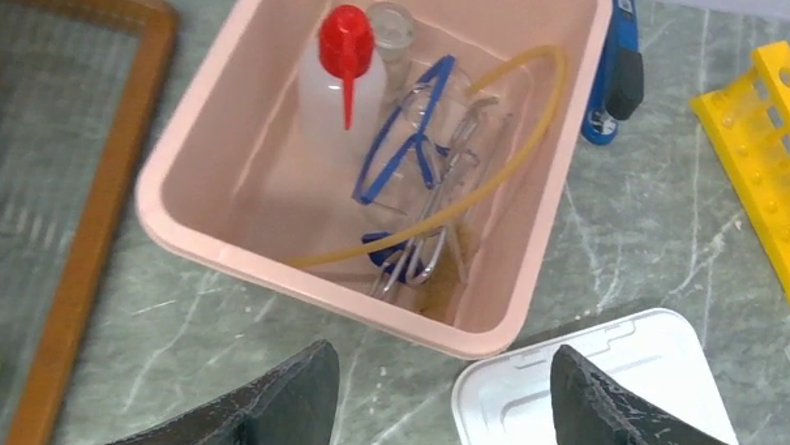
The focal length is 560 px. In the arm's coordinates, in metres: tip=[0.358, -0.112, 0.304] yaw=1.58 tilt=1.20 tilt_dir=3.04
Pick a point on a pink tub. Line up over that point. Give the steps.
Pink tub: pixel (176, 217)
Spot straight below the gripper: (349, 417)
Offset right in the image ≈ -0.108 m
Offset up in the image ≈ 0.093 m
Image right, in the arm's axes = (cos(yaw), sin(yaw)) = (cos(1.58), sin(1.58)) = (-0.009, 1.000)
Image up, in the arm's axes = (-sin(yaw), cos(yaw)) = (-1.000, -0.009)
Move = offset right × image right + offset up × image up = -0.108 × (-0.009, 1.000) + 0.093 × (-1.000, -0.009) = (-0.092, -0.109) m
New position = tip + move = (0.358, -0.112) + (-0.092, -0.109) = (0.266, -0.221) m
Length of the move = √((-0.092)² + (-0.109)²) = 0.143 m
Lined up already (within 0.02 m)? 0.143 ≥ 0.02, so no
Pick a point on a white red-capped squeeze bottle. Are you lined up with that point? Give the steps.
White red-capped squeeze bottle: pixel (330, 85)
Spot straight below the gripper: (349, 417)
Offset right in the image ≈ -0.036 m
Offset up in the image ≈ 0.197 m
Image right, in the arm's axes = (cos(yaw), sin(yaw)) = (cos(1.58), sin(1.58)) = (-0.009, 1.000)
Image up, in the arm's axes = (-sin(yaw), cos(yaw)) = (-1.000, -0.009)
Move = offset right × image right + offset up × image up = -0.036 × (-0.009, 1.000) + 0.197 × (-1.000, -0.009) = (-0.197, -0.038) m
New position = tip + move = (0.358, -0.112) + (-0.197, -0.038) = (0.161, -0.150) m
Length of the move = √((-0.197)² + (-0.038)²) = 0.201 m
Lined up (within 0.02 m)? 0.201 ≥ 0.02, so no
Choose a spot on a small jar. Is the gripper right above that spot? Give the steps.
Small jar: pixel (393, 25)
Spot straight below the gripper: (349, 417)
Offset right in the image ≈ 0.002 m
Offset up in the image ≈ 0.271 m
Image right, in the arm's axes = (cos(yaw), sin(yaw)) = (cos(1.58), sin(1.58)) = (-0.009, 1.000)
Image up, in the arm's axes = (-sin(yaw), cos(yaw)) = (-1.000, -0.009)
Move = offset right × image right + offset up × image up = 0.002 × (-0.009, 1.000) + 0.271 × (-1.000, -0.009) = (-0.271, 0.000) m
New position = tip + move = (0.358, -0.112) + (-0.271, 0.000) = (0.087, -0.112) m
Length of the move = √((-0.271)² + 0.000²) = 0.271 m
Lined up (within 0.02 m)? 0.271 ≥ 0.02, so no
